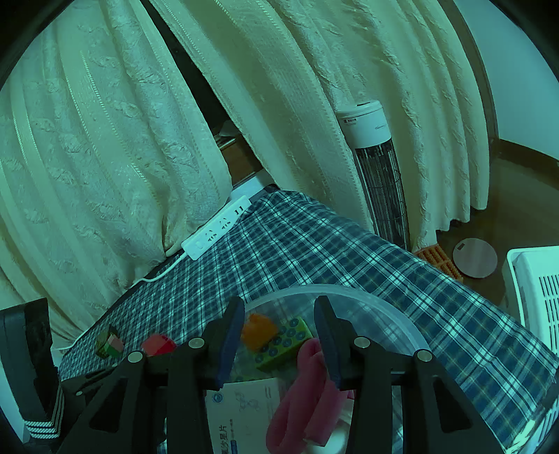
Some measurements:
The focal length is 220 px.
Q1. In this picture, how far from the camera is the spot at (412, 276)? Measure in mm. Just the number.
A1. 180

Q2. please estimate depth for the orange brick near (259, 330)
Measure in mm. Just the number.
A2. 188

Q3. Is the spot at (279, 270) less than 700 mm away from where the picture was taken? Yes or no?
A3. yes

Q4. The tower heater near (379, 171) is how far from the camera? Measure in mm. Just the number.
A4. 498

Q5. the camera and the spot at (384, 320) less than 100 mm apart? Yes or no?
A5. no

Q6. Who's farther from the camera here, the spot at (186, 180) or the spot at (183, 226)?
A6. spot at (183, 226)

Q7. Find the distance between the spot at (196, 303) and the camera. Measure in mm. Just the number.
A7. 326

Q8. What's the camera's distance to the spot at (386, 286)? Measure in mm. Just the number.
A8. 189

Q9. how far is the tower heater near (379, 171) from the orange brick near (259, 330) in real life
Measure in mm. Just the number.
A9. 498

